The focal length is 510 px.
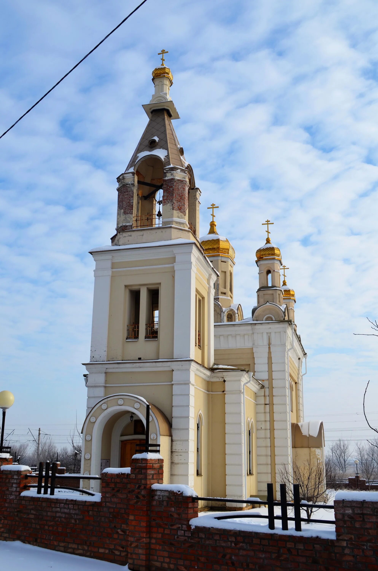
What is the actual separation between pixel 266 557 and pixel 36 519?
4119 mm

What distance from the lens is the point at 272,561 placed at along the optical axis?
5609 mm

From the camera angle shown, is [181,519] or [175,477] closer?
[181,519]

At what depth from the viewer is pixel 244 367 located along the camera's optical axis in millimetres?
20469

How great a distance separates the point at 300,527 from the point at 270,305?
16018mm

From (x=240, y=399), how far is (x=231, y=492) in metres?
2.48

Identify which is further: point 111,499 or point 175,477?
point 175,477

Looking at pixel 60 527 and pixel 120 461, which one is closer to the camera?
pixel 60 527

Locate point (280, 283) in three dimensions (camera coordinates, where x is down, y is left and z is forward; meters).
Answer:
(-0.08, -4.23, 23.69)

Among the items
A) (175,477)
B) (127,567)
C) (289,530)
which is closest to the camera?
(289,530)

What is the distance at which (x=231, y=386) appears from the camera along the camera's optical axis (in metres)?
14.9

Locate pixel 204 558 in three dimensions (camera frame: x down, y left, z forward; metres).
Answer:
(3.26, -0.19, 6.12)

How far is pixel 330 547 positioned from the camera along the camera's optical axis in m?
5.32

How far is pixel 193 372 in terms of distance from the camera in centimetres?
1329

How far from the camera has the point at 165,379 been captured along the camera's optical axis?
13195 millimetres

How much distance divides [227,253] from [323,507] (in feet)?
64.1

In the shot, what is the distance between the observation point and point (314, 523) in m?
9.39

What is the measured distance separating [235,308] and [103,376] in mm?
11356

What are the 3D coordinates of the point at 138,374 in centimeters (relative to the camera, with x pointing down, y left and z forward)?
(235, 133, 1349)

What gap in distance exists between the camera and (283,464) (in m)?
18.4

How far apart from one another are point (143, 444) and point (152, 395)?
570cm

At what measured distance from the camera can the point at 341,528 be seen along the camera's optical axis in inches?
208

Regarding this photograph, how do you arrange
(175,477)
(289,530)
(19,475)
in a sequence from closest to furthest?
(289,530), (19,475), (175,477)
